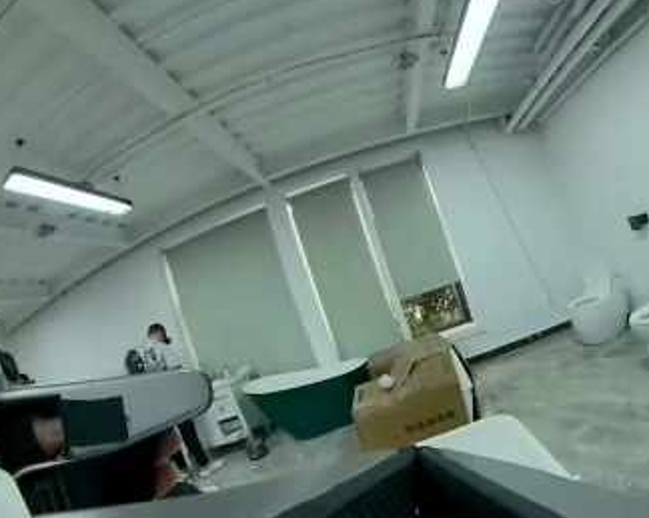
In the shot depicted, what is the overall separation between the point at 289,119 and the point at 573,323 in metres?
3.24

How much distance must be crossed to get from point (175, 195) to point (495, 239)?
3.53m

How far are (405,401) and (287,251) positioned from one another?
2.28 metres

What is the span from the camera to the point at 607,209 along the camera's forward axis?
2.07m

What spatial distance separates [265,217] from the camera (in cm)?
367.1

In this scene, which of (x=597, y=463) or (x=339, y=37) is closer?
(x=597, y=463)

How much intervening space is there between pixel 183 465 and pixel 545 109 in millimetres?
5507

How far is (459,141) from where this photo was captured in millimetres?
3248

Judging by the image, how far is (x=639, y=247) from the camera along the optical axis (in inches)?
68.03

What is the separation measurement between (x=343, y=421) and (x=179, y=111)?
9.198ft

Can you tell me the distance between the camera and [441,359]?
5.594 feet

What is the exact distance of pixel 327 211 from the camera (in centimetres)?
360.2

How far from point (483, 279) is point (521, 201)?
3.326ft

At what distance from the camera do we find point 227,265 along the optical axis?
373.0cm

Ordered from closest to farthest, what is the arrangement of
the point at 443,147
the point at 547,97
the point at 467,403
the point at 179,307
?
1. the point at 467,403
2. the point at 547,97
3. the point at 443,147
4. the point at 179,307

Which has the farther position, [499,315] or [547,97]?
[499,315]

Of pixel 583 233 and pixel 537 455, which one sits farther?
pixel 583 233

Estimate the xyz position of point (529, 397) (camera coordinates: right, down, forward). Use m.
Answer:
(1.441, 0.994, 1.680)

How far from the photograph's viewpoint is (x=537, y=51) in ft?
6.68

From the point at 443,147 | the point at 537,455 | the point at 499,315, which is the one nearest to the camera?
the point at 537,455

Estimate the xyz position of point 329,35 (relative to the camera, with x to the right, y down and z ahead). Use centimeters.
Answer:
(-5.3, -153.5, 193.2)

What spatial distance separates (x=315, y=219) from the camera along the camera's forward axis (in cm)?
362.5

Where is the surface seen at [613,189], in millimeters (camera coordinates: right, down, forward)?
(2526, -770, 1929)
